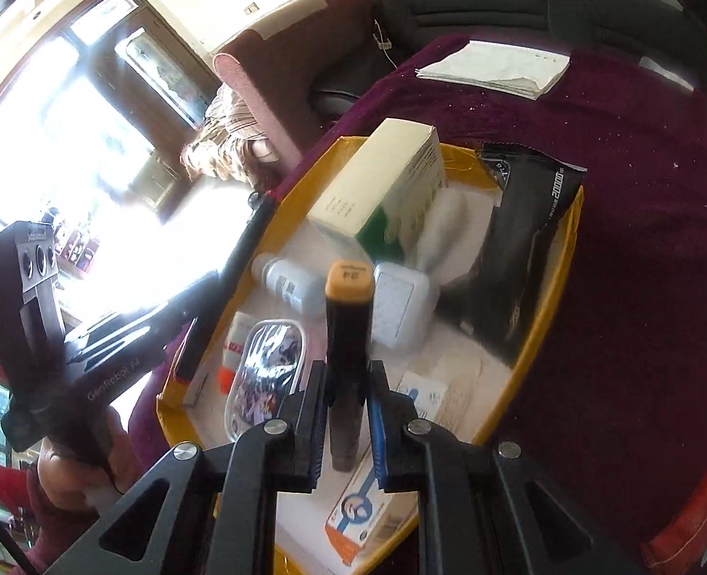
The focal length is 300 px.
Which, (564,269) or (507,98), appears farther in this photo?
(507,98)

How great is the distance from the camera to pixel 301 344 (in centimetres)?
18.1

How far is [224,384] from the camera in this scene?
208 mm

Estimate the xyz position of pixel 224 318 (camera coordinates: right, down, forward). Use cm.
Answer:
(-11.7, 2.7, 25.0)

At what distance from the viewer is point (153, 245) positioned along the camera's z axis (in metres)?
2.232

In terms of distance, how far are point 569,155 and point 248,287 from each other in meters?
0.324

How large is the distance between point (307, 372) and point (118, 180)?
3.179 m

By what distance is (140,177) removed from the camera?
85.95 inches

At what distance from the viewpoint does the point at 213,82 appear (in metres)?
2.158

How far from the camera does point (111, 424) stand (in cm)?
11.6

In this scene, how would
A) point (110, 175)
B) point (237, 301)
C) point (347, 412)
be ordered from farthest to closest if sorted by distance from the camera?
point (110, 175) > point (237, 301) > point (347, 412)

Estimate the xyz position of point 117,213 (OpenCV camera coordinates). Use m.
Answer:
(-2.478, -0.803, 2.317)

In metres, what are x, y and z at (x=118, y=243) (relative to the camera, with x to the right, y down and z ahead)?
(-2.446, -0.487, 2.356)

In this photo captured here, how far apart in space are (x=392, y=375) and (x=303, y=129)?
4.132 ft

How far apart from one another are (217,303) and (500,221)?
0.168 metres

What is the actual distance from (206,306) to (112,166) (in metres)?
3.131

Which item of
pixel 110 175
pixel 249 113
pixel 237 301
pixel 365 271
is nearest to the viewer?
pixel 365 271

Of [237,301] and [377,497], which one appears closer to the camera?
[377,497]

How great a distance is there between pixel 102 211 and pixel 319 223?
338.1cm

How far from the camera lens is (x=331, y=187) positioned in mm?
181

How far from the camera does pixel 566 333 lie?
148 millimetres

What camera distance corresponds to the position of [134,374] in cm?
9.5
